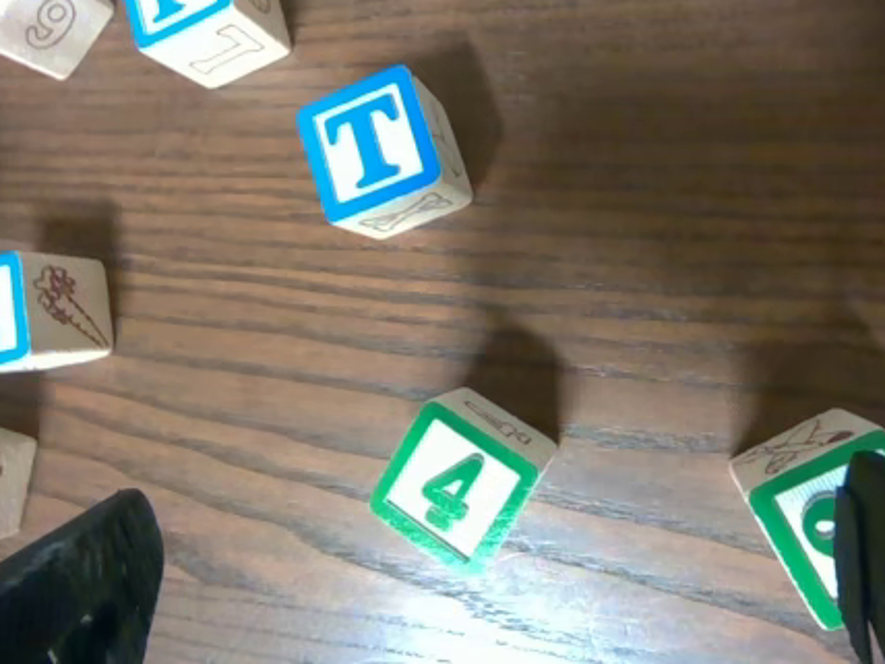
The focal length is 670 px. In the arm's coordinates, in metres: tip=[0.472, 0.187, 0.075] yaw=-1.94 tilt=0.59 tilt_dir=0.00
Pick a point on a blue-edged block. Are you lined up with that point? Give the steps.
Blue-edged block: at (377, 135)
Where the gripper would land: (536, 479)
Offset right in the image ≈ -0.035 m
Offset up in the image ≈ 0.077 m
Image right, in the arm's axes = (cos(yaw), sin(yaw)) = (cos(-1.94), sin(-1.94)) = (-0.361, -0.933)
Image up, in the arm's axes = (-sin(yaw), cos(yaw)) = (0.933, -0.361)
Move = offset right × image right + offset up × image up = -0.035 × (-0.361, -0.933) + 0.077 × (0.933, -0.361) = (0.084, 0.005) m
Goal = tip + move = (0.472, 0.187) + (0.084, 0.005) = (0.556, 0.192) m
Length of the move = √(0.084² + 0.005²) = 0.084 m
Lined up (within 0.02 m)? 0.084 ≥ 0.02, so no
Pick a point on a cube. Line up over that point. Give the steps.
Cube: at (460, 478)
Where the gripper would land: (536, 479)
Offset right in the image ≈ -0.016 m
Offset up in the image ≈ -0.001 m
Image right, in the arm's axes = (cos(yaw), sin(yaw)) = (cos(-1.94), sin(-1.94)) = (-0.361, -0.933)
Image up, in the arm's axes = (-sin(yaw), cos(yaw)) = (0.933, -0.361)
Move = offset right × image right + offset up × image up = -0.016 × (-0.361, -0.933) + (-0.001) × (0.933, -0.361) = (0.005, 0.015) m
Goal = tip + move = (0.472, 0.187) + (0.005, 0.015) = (0.477, 0.202) m
Length of the move = √(0.005² + 0.015²) = 0.016 m
Lined up to begin with (within 0.02 m)? 0.016 < 0.02, so yes
